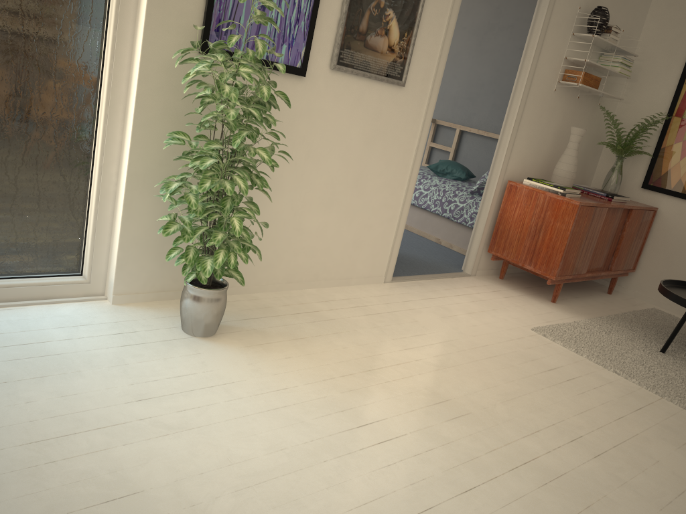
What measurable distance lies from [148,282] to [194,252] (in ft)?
1.62

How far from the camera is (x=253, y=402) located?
207 centimetres

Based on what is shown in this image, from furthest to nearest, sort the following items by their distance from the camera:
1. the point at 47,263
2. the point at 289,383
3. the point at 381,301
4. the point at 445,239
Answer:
the point at 445,239 → the point at 381,301 → the point at 47,263 → the point at 289,383

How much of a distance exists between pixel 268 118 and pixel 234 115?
0.63 feet

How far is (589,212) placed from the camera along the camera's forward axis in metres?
3.87

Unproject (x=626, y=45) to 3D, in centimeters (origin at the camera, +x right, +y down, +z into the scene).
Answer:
(219, -161, 459)

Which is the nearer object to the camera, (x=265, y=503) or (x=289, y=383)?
(x=265, y=503)

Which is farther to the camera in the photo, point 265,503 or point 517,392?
point 517,392

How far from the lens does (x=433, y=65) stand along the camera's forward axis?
3333 mm

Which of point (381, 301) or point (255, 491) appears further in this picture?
point (381, 301)

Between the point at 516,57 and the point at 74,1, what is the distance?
14.1ft

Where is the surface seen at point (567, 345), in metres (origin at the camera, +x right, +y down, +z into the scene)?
(1.24, 0.51, 3.28)

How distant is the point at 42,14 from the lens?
2.15 m

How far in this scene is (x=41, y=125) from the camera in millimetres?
2266

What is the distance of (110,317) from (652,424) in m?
2.36

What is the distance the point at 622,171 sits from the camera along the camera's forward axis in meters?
4.80

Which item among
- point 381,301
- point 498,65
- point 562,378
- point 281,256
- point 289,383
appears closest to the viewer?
point 289,383

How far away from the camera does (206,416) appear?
1926mm

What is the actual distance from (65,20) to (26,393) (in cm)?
135

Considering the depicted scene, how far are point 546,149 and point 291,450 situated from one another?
131 inches

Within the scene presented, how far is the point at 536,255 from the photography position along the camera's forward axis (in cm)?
397

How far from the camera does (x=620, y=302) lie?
14.8 ft

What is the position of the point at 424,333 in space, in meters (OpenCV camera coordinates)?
(0.42, 0.41, 3.03)
